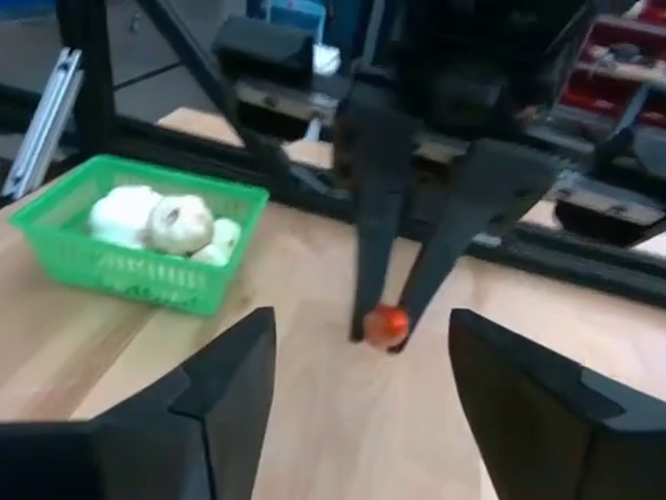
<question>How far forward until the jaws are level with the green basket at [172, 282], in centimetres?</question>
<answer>Around 18.3cm forward.</answer>
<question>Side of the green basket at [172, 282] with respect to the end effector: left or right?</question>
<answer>left</answer>
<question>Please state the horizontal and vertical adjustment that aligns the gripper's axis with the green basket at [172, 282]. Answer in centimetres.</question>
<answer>You'd move 11.3cm left and 7.2cm down.</answer>
